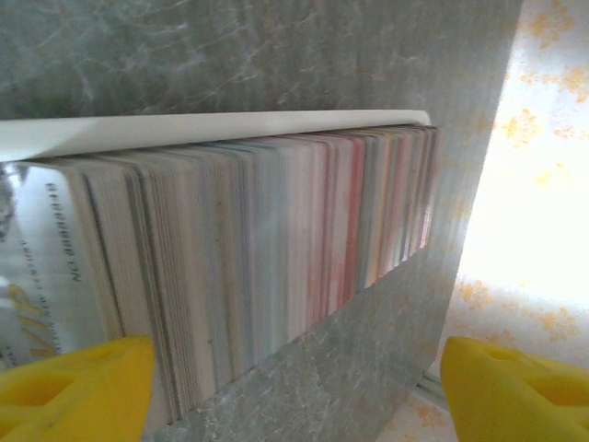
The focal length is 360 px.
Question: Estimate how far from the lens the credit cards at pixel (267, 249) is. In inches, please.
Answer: 4.9

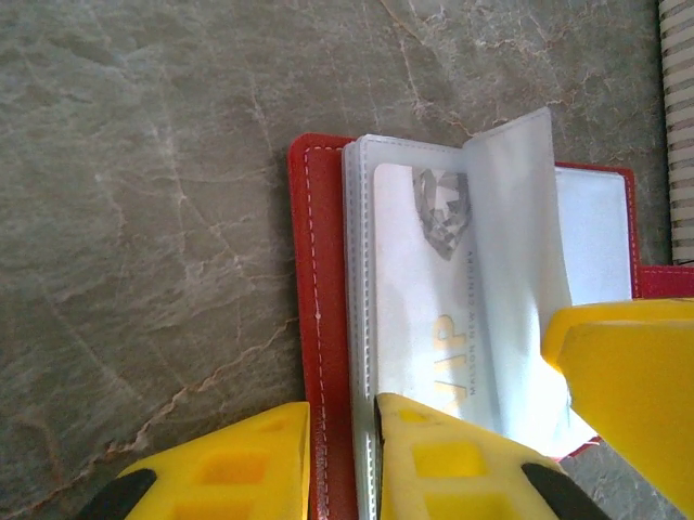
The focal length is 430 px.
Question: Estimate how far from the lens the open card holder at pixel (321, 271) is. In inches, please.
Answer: 3.7

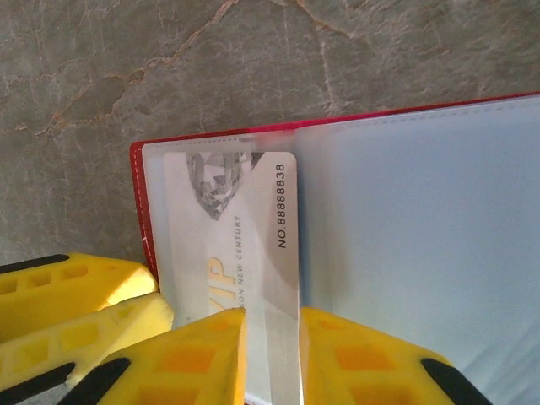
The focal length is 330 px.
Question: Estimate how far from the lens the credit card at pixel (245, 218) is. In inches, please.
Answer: 4.1

